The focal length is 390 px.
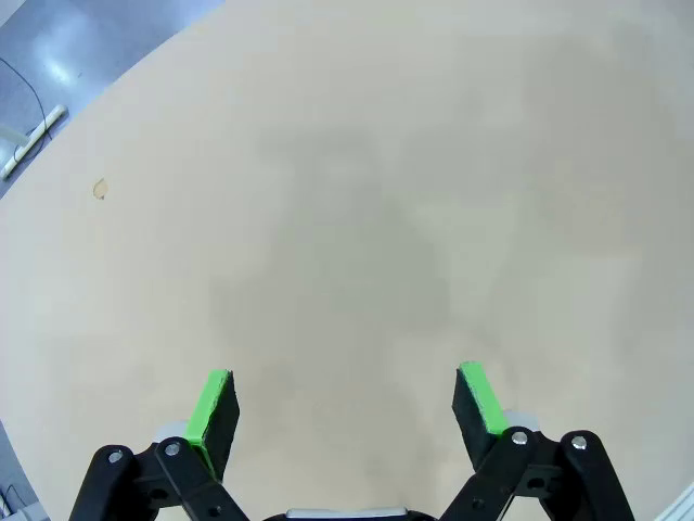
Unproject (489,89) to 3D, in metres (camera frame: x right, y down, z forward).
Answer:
(0.108, -0.134, 0.261)

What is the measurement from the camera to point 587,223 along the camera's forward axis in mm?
242

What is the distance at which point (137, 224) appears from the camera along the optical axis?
0.910 feet

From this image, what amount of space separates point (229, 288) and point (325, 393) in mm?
97

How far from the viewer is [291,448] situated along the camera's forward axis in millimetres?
245

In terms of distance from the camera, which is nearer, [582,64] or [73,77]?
[582,64]

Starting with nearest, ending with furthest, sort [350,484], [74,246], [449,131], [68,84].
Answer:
[350,484] → [449,131] → [74,246] → [68,84]

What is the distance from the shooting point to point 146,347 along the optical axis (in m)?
0.264

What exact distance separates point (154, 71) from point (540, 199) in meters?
0.340

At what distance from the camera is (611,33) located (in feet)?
0.843

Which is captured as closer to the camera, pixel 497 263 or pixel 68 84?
pixel 497 263

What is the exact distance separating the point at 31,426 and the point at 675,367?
56.7cm

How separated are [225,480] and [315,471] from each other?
0.069 m

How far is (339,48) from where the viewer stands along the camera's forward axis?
0.278 meters

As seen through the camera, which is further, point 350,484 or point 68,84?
point 68,84

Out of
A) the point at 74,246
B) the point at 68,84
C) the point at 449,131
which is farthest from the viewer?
the point at 68,84

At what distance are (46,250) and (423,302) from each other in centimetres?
33.0

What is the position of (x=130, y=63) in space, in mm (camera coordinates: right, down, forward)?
(-937, -888, 1370)

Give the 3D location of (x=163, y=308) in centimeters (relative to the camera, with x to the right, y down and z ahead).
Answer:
(-13.4, 3.0, 26.6)

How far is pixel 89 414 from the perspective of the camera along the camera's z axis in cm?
26.4

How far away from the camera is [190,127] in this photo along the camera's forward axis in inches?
11.14

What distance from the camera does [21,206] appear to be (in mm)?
299

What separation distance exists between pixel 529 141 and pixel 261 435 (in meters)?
0.281
